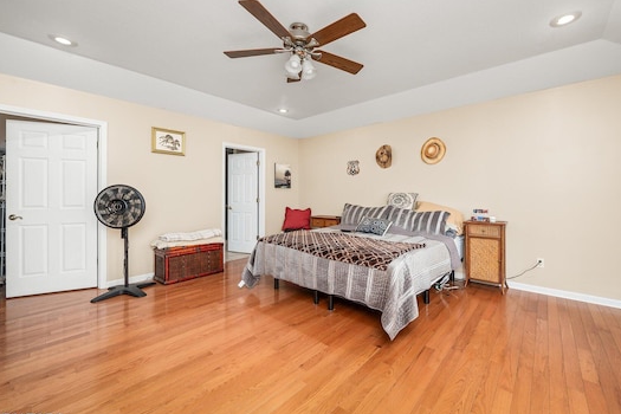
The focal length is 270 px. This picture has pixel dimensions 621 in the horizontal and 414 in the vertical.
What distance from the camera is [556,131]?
9.01 feet

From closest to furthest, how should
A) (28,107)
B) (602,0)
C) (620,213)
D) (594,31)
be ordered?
1. (602,0)
2. (594,31)
3. (620,213)
4. (28,107)

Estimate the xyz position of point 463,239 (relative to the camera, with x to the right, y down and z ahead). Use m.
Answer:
(2.01, 0.41, 3.37)

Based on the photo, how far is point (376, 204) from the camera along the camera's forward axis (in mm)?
4543

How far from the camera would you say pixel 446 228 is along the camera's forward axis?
3.23 m

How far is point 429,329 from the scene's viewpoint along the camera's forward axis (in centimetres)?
230

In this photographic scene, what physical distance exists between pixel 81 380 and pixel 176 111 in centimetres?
331

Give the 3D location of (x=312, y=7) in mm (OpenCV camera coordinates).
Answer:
(28, -1463, 1878)

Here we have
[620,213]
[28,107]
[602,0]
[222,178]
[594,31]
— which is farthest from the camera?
[222,178]

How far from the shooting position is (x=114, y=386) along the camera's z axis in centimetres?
183

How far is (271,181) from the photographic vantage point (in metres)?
5.35

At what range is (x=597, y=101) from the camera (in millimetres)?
2478

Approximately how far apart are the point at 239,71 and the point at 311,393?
3012mm

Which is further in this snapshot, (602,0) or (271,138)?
(271,138)

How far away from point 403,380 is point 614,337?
1.87m

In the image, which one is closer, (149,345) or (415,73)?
(149,345)

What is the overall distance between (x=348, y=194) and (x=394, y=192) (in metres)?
0.96

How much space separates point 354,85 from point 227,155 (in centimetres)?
320

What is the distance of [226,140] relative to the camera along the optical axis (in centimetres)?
462

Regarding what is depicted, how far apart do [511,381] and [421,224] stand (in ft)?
6.50

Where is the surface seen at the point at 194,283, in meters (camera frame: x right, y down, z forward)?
(-1.48, 0.97, 3.78)

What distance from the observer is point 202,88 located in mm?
3464

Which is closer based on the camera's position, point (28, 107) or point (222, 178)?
point (28, 107)
